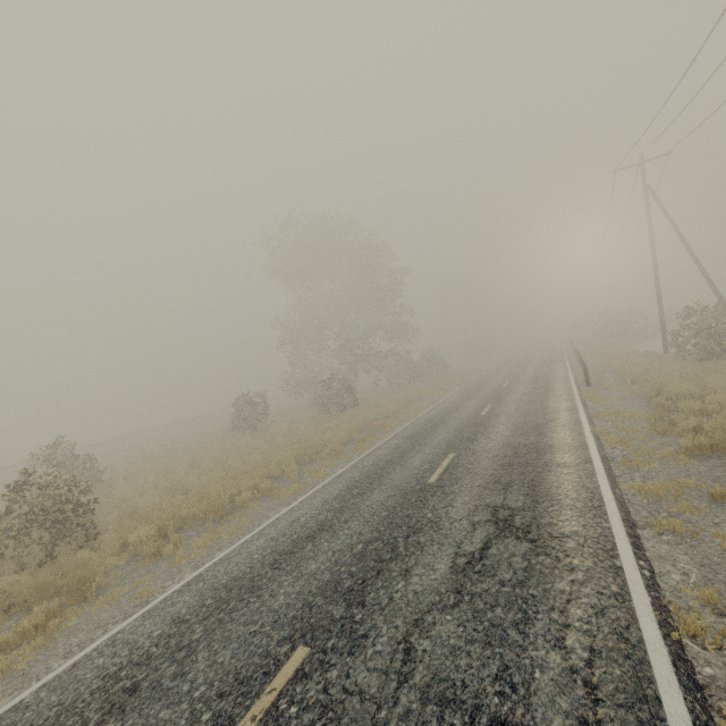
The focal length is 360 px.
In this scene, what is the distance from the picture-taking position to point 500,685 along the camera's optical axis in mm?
3504

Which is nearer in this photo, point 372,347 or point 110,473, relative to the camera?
point 110,473

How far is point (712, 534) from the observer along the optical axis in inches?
211

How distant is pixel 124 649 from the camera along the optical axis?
523cm

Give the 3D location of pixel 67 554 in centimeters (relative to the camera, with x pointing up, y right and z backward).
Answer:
(-512, -791, -972)

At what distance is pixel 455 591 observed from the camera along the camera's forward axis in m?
4.91

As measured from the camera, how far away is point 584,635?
3.90 metres

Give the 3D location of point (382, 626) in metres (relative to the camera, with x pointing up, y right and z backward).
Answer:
(-3.29, 0.25, -4.53)

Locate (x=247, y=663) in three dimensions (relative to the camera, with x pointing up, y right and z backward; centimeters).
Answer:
(-363, -139, -439)

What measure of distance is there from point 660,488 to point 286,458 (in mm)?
12258

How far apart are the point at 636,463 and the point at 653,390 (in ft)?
22.6

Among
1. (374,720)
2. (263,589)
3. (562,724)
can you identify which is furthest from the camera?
(263,589)

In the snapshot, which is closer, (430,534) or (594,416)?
(430,534)

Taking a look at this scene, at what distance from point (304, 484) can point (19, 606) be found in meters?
6.82

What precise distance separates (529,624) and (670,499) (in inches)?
173

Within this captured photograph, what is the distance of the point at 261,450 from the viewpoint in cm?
1886

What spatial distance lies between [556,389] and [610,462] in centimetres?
1036

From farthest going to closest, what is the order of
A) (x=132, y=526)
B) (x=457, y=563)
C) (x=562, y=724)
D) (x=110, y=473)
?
(x=110, y=473) → (x=132, y=526) → (x=457, y=563) → (x=562, y=724)

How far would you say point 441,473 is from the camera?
9453mm

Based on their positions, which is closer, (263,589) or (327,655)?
(327,655)

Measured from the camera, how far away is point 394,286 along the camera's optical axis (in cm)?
3475

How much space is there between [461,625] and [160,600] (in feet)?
17.4
